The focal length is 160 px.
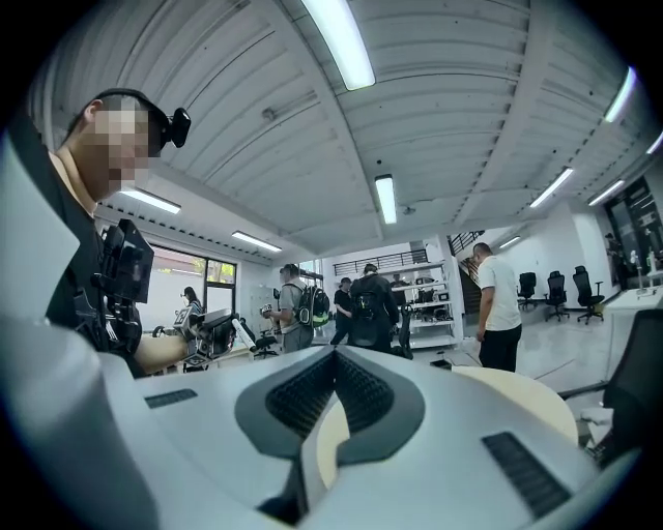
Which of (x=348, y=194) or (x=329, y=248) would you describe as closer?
(x=348, y=194)

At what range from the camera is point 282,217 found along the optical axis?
107.29 inches

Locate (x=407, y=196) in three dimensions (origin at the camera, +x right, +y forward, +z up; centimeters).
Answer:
(120.4, 233.9, 119.0)

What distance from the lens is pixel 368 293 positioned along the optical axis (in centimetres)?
151.1

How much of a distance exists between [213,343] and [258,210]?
257.6 cm

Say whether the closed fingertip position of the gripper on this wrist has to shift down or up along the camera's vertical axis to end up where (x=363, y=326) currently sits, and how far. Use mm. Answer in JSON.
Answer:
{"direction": "down", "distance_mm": 516}

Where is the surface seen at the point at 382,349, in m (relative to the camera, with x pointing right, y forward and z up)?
(0.446, 1.341, -0.768)

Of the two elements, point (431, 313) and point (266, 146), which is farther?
point (431, 313)

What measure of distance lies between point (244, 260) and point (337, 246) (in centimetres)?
272.8

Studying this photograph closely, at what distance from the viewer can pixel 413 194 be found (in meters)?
2.285

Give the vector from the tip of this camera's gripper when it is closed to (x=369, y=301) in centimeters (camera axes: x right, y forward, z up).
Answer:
(33.6, 136.5, -27.6)

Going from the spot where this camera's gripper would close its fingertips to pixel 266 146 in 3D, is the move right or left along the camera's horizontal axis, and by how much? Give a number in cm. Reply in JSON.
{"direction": "left", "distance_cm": 70.8}

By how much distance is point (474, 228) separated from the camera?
302.8 cm

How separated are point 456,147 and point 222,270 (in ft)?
17.692

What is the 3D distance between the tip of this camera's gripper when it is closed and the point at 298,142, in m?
1.865

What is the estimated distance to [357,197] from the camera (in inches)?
92.44

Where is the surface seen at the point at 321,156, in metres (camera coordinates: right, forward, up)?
(-0.153, 1.562, 1.261)

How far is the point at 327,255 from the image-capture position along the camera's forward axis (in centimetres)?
439.9

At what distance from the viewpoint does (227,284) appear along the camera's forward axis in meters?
3.852

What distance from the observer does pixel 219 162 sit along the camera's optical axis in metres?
1.347

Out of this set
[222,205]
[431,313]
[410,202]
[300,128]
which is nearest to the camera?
[300,128]

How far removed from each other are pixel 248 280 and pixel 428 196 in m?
4.840

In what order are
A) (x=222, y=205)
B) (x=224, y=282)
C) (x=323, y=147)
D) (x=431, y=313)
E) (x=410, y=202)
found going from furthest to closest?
(x=224, y=282) → (x=431, y=313) → (x=410, y=202) → (x=222, y=205) → (x=323, y=147)

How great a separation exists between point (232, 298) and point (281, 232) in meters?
2.555

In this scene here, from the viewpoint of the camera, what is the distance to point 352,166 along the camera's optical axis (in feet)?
5.004

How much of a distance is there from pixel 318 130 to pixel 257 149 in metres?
0.676
